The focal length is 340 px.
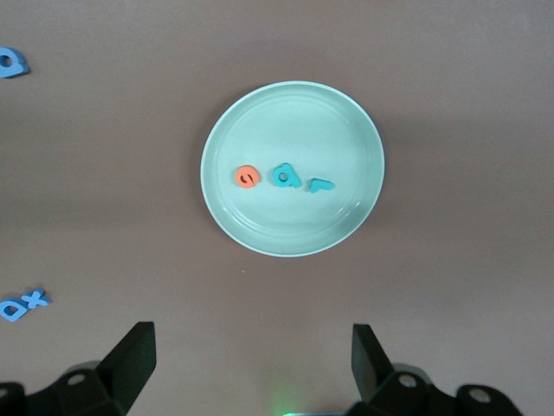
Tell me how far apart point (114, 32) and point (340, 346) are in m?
0.49

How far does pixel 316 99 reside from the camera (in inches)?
13.51

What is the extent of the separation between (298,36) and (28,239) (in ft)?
1.25

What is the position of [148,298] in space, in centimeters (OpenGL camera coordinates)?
(-17.5, -11.9, -44.5)

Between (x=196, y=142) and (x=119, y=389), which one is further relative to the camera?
(x=196, y=142)

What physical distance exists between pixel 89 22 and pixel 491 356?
71.6cm

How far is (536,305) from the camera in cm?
50.9

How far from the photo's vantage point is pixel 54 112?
0.34 m

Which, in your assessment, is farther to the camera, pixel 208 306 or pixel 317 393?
pixel 317 393

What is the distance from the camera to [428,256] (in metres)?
0.45

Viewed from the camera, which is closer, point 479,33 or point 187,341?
point 479,33

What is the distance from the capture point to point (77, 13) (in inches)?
11.93

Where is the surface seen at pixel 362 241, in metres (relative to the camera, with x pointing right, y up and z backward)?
(0.107, -0.041, -0.433)

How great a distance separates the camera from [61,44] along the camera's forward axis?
312 mm

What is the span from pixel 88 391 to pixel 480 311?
55.4 cm

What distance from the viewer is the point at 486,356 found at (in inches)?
21.64

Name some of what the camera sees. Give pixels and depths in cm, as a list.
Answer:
- round pale mint-green plate [293,169]: 37.9 cm

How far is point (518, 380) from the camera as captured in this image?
1.913 ft
